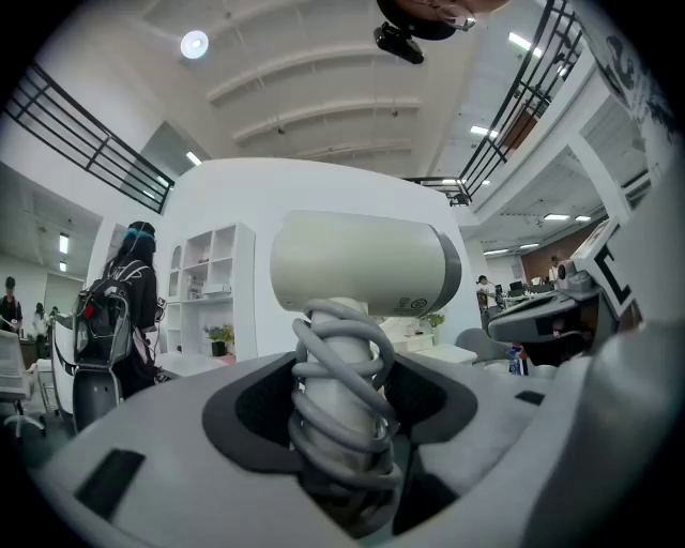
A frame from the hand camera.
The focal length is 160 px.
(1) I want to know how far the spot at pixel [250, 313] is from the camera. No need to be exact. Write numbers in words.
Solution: One hundred twenty-five centimetres.
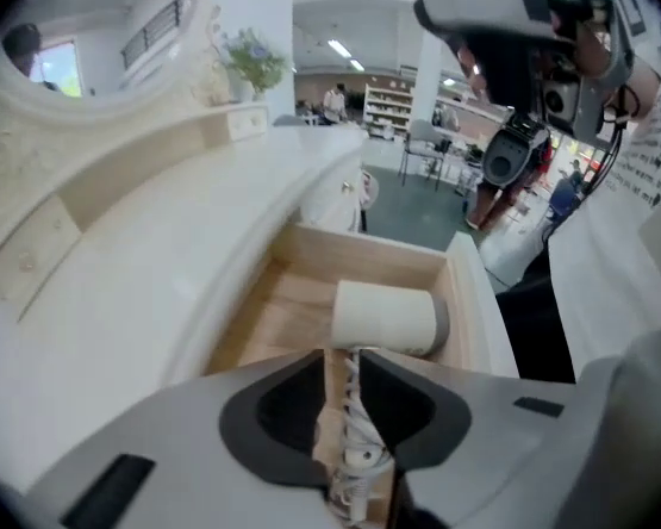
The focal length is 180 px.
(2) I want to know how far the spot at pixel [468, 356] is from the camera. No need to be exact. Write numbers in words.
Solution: Thirteen centimetres.
